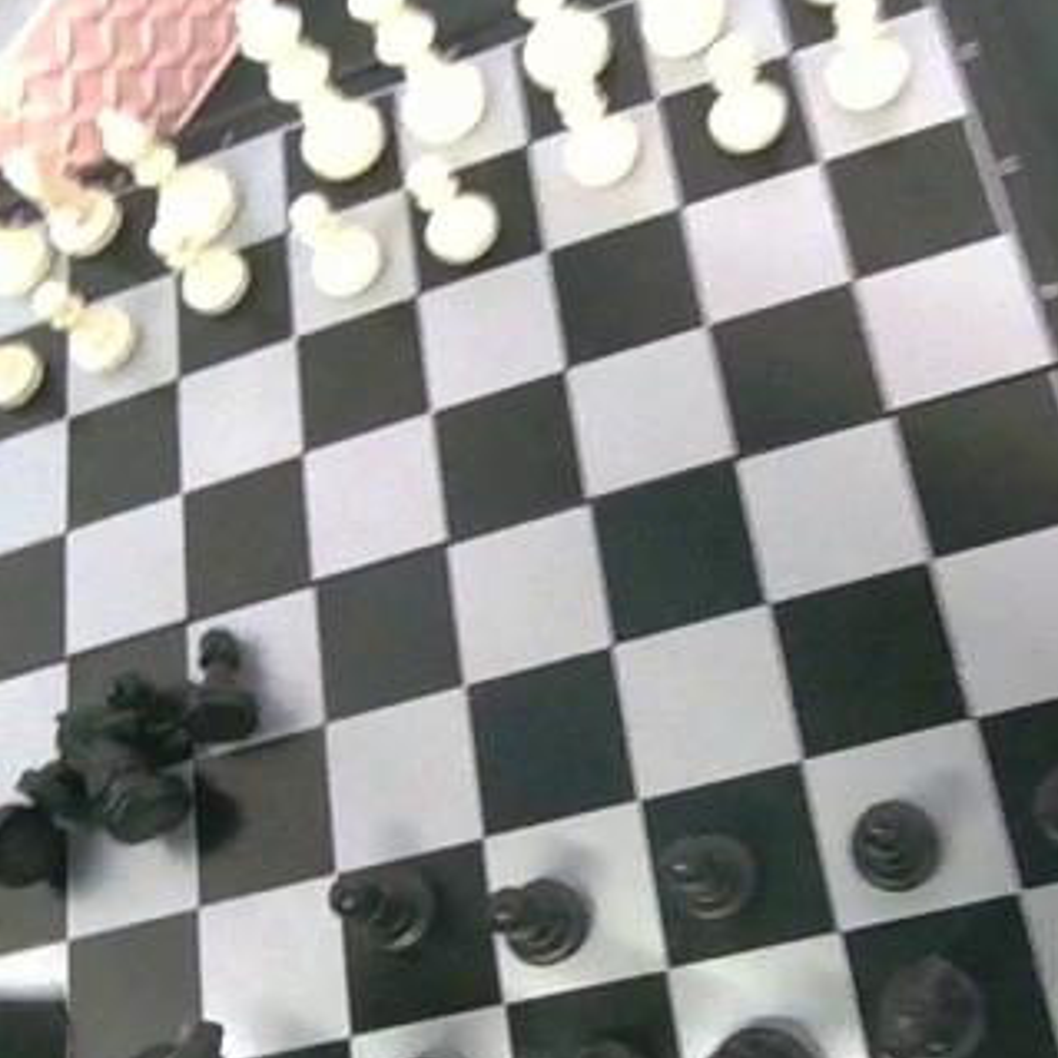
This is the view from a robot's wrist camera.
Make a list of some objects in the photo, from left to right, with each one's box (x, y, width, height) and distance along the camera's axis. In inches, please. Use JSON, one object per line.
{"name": "white chess piece", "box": [33, 279, 106, 96], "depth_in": 12.2}
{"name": "white chess piece", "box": [289, 192, 96, 106], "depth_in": 11.7}
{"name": "black chess piece", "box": [328, 866, 106, 86], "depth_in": 9.5}
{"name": "white chess piece", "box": [405, 156, 96, 109], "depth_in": 11.4}
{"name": "black chess piece", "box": [488, 879, 102, 86], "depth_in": 9.1}
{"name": "white chess piece", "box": [554, 80, 86, 109], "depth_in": 11.3}
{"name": "black chess piece", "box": [660, 836, 96, 86], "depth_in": 8.8}
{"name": "white chess piece", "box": [706, 33, 83, 123], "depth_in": 11.0}
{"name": "black chess piece", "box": [849, 799, 93, 93], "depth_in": 8.6}

